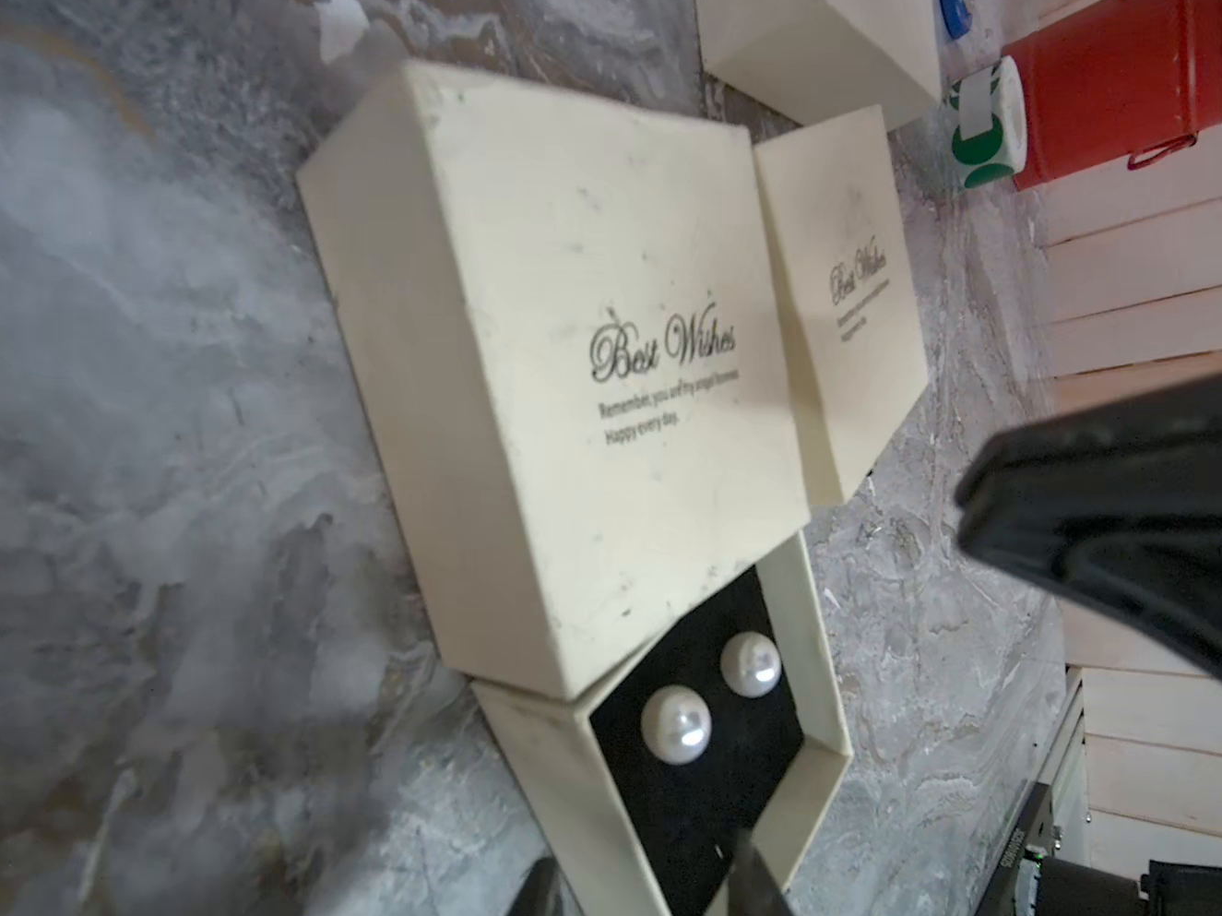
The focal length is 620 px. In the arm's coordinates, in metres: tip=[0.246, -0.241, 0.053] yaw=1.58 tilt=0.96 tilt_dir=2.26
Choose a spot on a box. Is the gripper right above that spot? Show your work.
Box: pixel (813, 29)
Going straight down, the gripper lands at: (583, 848)
Gap right in the image ≈ 0.068 m
Gap up in the image ≈ 0.173 m
Image right, in the arm's axes = (cos(yaw), sin(yaw)) = (cos(1.58), sin(1.58)) = (-0.009, 1.000)
Image up, in the arm's axes = (-sin(yaw), cos(yaw)) = (-1.000, -0.009)
Move = gap right * image right + gap up * image up = 0.068 * (-0.009, 1.000) + 0.173 * (-1.000, -0.009) = (-0.174, 0.066) m
Goal = tip + move = (0.246, -0.241) + (-0.174, 0.066) = (0.072, -0.175) m
Length of the move = sqrt((-0.174)^2 + 0.066^2) = 0.186 m
Lined up (within 0.02 m)? 0.186 >= 0.02, so no
